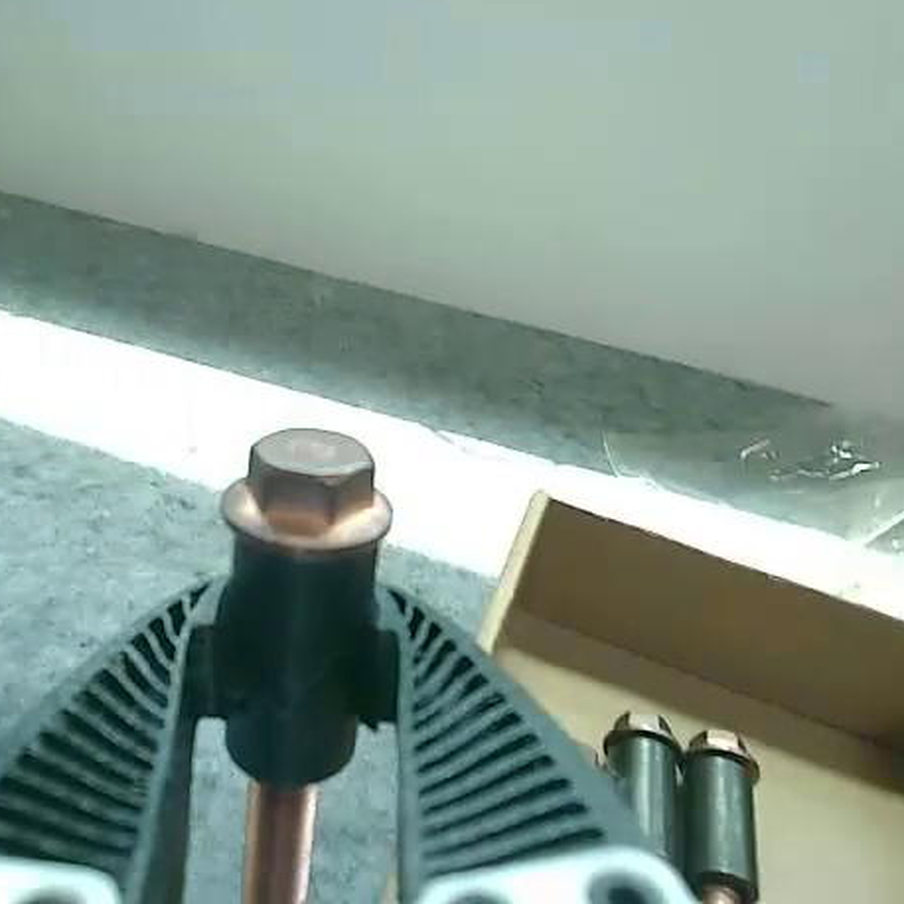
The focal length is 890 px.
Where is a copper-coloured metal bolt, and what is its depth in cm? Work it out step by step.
Pixel: (308, 498)
Opposite edges: (227, 491), (376, 491)
Apparent span = 376 − 227 = 149 px
Physical span ≈ 1.8 cm
Distance from the camera = focal length × physical span ÷ apparent span = 890 × 1.8 ÷ 149 = 10.8 cm
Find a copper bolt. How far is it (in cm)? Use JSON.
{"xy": [277, 820], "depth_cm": 12.3}
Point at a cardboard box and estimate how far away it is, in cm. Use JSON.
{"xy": [610, 618], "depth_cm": 28.2}
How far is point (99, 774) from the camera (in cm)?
8.7
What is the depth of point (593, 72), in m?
0.400
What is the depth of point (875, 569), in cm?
34.3
